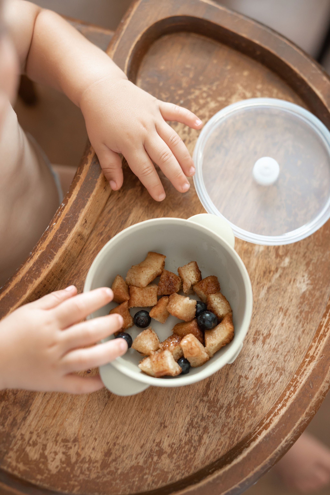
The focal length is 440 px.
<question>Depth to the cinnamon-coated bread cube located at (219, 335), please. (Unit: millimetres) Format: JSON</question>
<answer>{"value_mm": 304}</answer>
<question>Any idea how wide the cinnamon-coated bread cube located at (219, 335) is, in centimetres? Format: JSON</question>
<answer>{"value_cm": 1.8}</answer>
